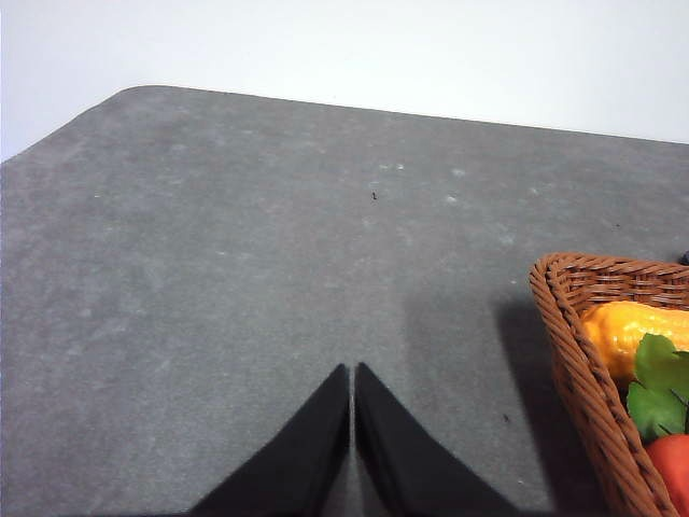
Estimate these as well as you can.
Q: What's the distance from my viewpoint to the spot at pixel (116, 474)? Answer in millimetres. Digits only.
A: 221
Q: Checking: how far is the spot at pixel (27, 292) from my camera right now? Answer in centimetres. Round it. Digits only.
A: 31
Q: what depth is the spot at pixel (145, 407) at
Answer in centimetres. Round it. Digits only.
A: 25
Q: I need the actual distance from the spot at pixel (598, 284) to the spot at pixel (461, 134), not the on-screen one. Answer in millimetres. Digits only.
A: 424
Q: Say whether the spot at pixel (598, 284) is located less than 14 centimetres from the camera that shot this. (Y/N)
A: N
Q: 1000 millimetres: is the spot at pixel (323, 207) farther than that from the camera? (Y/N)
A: N
